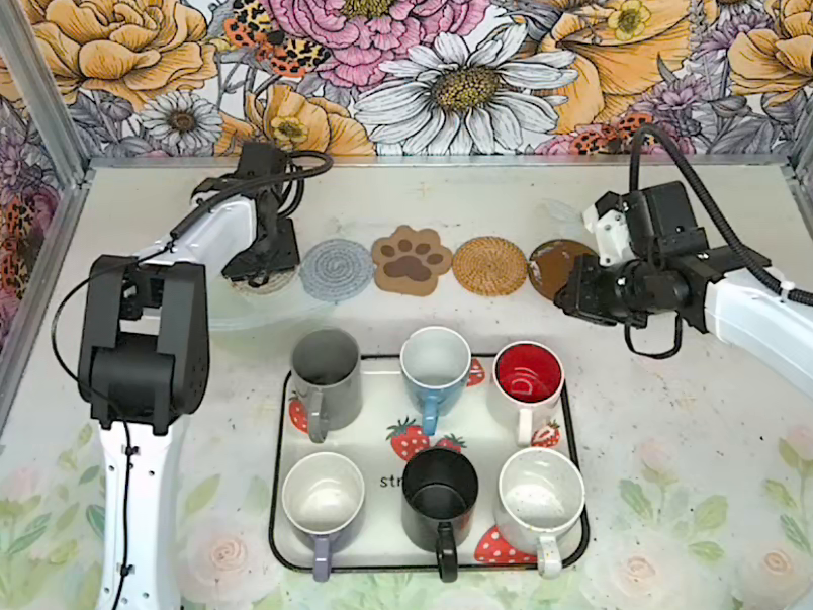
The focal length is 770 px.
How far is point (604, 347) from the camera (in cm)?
102.8
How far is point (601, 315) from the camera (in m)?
0.83
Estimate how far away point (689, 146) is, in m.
1.29
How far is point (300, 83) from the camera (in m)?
1.18
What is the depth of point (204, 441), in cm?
93.5
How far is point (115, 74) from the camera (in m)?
1.16
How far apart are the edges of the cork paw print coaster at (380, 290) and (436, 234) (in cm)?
12.3
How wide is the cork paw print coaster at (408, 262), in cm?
12.2
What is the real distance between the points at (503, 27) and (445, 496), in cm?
64.2
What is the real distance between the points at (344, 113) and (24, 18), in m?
0.47
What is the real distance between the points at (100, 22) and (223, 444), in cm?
61.9
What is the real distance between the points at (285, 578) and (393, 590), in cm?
11.8
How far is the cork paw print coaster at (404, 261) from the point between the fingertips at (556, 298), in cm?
26.5
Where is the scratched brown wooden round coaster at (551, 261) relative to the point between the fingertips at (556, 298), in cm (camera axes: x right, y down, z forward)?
2.8, -3.8, 18.9
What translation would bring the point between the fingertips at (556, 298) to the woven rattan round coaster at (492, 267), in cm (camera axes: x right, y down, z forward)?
-5.8, -3.0, 18.0
